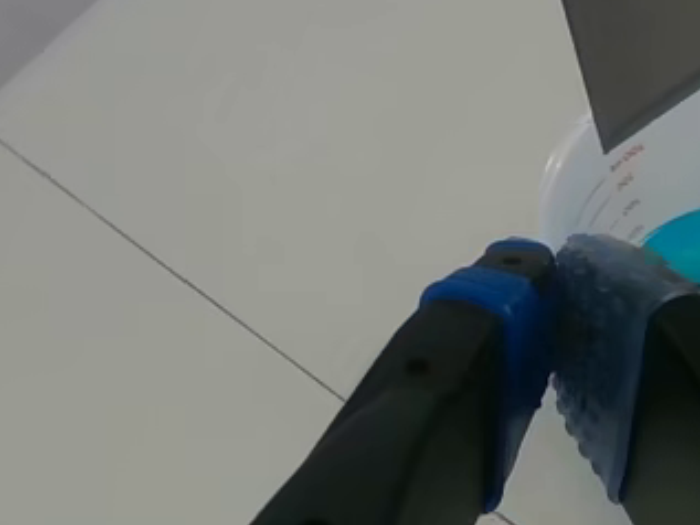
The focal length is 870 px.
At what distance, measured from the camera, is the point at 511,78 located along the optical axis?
0.348 meters

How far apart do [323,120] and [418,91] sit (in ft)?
0.140

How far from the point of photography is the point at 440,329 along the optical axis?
3.60 inches

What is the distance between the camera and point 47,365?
358 millimetres

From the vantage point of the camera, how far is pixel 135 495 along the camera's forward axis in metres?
0.310

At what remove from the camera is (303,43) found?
0.406 metres

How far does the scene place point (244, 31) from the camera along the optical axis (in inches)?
16.80

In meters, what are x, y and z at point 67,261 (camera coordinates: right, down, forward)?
(-0.117, -0.001, 0.385)

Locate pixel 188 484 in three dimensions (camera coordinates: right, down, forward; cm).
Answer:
(-5.3, 7.5, 30.5)

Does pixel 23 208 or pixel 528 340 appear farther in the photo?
pixel 23 208

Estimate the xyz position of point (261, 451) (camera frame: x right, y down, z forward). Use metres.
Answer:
(-0.029, 0.063, 0.300)

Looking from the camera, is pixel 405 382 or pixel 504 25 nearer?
pixel 405 382

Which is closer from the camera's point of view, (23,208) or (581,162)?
(581,162)

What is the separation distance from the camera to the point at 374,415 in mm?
77

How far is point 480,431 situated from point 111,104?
375 millimetres

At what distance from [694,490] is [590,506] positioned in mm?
176

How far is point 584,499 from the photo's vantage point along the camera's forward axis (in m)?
0.248

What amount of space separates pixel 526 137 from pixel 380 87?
0.244ft

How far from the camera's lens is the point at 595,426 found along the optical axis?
105mm

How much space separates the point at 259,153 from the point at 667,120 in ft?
0.648

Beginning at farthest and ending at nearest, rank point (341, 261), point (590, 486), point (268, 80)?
1. point (268, 80)
2. point (341, 261)
3. point (590, 486)

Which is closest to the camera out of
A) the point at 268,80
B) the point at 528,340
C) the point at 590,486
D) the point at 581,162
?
the point at 528,340

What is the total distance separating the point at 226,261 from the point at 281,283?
2.9 cm
